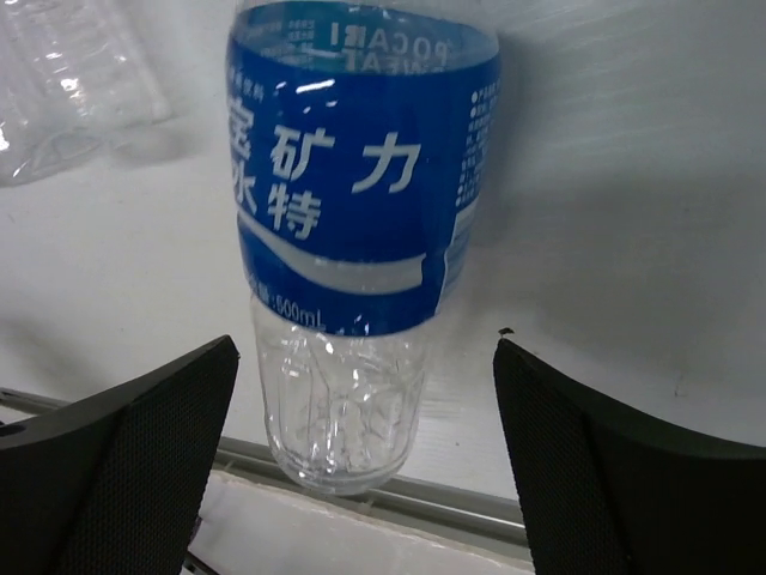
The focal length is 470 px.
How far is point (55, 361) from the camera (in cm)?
43.9
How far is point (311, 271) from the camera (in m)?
0.108
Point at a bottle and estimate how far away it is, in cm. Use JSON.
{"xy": [359, 204], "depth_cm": 9.6}
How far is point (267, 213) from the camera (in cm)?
10.3
